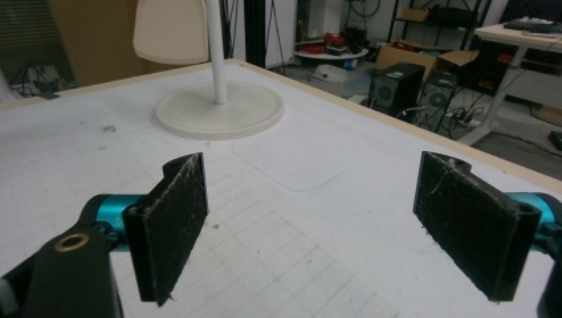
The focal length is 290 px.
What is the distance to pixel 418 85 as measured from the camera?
1.765 meters

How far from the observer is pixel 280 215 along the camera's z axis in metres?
0.285

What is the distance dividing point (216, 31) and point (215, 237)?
11.99 inches

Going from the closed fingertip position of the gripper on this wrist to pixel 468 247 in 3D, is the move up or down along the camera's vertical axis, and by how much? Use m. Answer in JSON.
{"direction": "down", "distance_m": 0.017}

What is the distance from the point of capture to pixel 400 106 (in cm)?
172.2

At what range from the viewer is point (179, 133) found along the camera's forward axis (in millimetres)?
406

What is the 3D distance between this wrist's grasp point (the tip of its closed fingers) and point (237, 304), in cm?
14.4

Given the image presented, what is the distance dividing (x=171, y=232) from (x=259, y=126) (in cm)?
35.2

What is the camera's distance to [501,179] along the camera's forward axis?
0.345 meters

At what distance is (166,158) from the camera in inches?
14.30

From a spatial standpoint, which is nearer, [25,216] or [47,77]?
[25,216]

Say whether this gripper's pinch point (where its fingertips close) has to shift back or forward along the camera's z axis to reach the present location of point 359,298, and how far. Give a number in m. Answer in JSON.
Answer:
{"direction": "forward", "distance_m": 0.103}

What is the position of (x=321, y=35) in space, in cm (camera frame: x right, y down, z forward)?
(43.2, -131.6, 306.2)

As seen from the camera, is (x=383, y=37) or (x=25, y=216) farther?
(x=383, y=37)

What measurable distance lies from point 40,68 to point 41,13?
1.105 feet

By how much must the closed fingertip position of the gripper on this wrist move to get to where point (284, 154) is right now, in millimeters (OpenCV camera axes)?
(-4, -12, 266)

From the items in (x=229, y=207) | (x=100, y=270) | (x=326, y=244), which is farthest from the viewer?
(x=229, y=207)

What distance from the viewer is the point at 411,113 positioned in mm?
1699

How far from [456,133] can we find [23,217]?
2065 mm

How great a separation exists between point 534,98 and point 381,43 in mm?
1907

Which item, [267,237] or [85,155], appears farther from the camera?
[85,155]

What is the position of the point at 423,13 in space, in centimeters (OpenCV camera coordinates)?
(137.2, -139.3, 275.2)

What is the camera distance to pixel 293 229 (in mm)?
270

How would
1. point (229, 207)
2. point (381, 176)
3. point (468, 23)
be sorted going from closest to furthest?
point (229, 207)
point (381, 176)
point (468, 23)

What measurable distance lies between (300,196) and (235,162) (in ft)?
0.326

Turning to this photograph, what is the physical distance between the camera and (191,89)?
1.751ft

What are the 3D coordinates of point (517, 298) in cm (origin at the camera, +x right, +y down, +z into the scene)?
(18.0, 10.7, 21.8)
